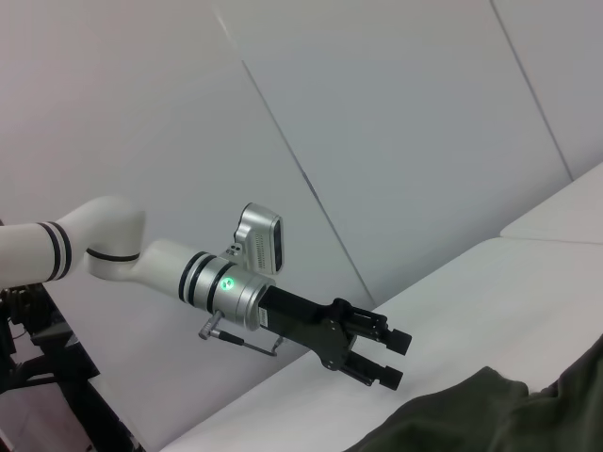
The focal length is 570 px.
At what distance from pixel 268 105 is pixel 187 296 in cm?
37.9

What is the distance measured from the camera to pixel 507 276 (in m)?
0.720

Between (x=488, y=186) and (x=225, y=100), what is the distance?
0.448 m

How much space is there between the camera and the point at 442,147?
928mm

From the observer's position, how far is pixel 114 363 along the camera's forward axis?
79.9 cm

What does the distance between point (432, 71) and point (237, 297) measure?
53.3cm

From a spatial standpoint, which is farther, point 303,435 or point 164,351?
point 164,351

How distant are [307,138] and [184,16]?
0.818ft

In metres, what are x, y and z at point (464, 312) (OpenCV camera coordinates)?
(0.188, 0.100, 0.688)

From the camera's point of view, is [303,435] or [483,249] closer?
[303,435]

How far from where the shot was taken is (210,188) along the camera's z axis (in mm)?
862

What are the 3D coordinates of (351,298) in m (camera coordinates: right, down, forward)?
(0.072, 0.114, 0.921)

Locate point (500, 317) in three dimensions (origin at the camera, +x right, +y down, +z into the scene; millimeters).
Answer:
(211, 97, 626)

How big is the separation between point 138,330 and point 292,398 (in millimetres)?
251

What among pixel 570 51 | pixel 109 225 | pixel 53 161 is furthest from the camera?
pixel 570 51

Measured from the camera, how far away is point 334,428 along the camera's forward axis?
586 mm

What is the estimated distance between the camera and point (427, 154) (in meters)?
0.925

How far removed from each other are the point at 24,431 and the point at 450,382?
2775 millimetres

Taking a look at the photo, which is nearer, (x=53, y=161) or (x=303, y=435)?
(x=303, y=435)

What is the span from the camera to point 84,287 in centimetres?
79.1

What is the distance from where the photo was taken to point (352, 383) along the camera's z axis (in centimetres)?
66.1

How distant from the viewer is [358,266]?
92.0 centimetres

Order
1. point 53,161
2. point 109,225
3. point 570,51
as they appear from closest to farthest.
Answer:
1. point 109,225
2. point 53,161
3. point 570,51
